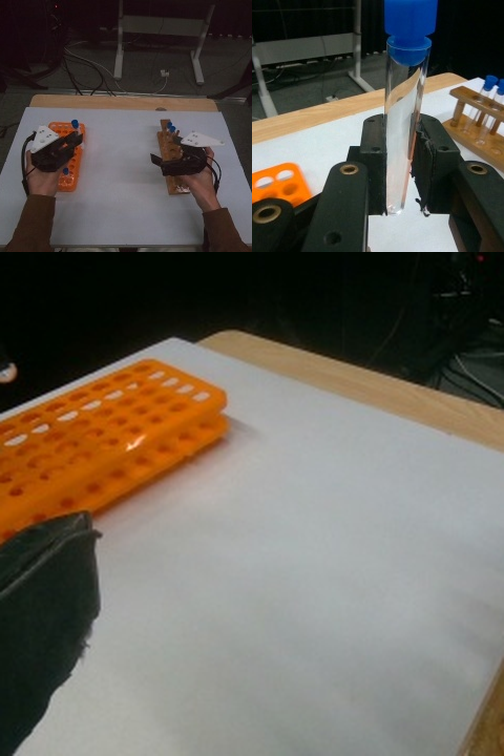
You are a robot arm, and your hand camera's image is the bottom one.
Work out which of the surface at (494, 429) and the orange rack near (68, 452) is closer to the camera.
The orange rack near (68, 452) is closest.
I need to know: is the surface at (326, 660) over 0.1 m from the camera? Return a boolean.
True
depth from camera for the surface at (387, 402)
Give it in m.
0.478 m from the camera.
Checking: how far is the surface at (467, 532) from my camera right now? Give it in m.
Estimated at 0.304 m.
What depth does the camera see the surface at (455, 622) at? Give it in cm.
Somewhere near 25.6 cm.
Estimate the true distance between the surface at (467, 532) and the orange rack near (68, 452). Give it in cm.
Roughly 29.2 cm.
